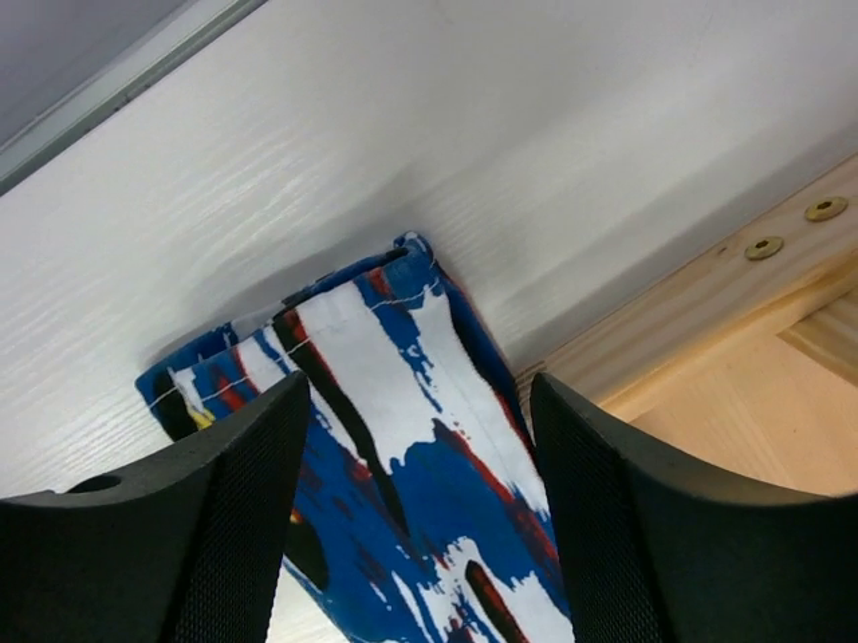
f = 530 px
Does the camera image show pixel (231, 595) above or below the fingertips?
Below.
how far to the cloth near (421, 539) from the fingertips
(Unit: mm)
Approx. 134 mm.
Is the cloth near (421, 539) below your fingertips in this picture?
Yes.
